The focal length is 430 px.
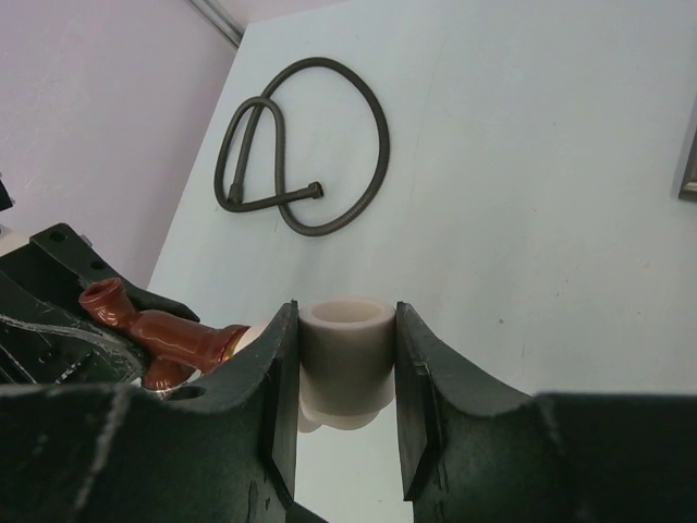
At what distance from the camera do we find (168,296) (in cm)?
68.1

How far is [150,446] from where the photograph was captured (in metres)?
0.042

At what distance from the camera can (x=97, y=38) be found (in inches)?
25.31

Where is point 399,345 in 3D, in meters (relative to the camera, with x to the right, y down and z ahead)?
(0.014, 0.025, 0.133)

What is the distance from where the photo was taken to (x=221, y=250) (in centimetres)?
65.1

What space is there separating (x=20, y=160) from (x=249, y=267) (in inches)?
13.87

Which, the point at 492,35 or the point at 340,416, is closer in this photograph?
the point at 340,416

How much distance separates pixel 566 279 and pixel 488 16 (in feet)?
1.147

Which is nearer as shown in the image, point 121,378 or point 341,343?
point 341,343

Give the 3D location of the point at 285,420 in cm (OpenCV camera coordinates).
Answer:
(-1.6, 3.8, 10.4)

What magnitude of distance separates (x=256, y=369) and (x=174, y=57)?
2.679ft

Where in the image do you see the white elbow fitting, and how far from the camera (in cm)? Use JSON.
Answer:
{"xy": [345, 353], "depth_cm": 13.0}

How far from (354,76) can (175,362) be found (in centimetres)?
52.0

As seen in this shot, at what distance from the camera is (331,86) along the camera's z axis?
634 millimetres

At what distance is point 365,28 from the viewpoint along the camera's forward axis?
63.3 centimetres

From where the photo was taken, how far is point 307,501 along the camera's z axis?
46.3 cm

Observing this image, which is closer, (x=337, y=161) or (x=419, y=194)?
(x=419, y=194)

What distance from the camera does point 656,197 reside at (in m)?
0.378
